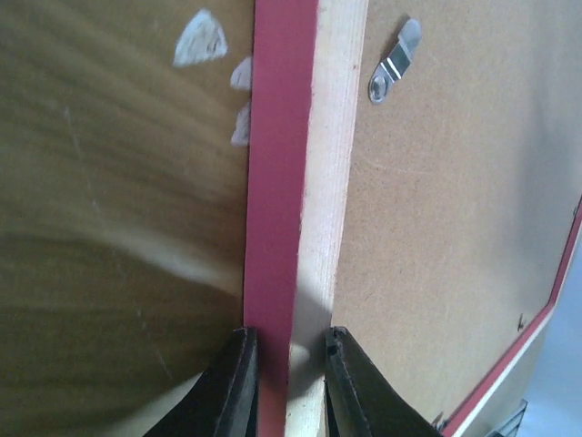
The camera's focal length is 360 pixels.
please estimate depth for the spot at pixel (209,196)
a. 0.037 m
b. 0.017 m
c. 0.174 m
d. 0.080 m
d. 0.080 m
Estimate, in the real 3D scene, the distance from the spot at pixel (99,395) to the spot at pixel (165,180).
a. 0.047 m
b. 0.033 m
a. 0.047 m
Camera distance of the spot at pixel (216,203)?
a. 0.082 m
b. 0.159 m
a. 0.082 m
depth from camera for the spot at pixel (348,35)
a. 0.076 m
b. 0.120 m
a. 0.076 m
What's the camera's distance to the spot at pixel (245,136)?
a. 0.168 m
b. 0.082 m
b. 0.082 m
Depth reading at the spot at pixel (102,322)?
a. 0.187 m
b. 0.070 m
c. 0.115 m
b. 0.070 m
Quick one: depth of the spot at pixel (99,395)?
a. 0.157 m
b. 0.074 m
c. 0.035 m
b. 0.074 m
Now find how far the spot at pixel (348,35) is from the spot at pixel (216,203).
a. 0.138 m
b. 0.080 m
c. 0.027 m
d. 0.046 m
d. 0.046 m
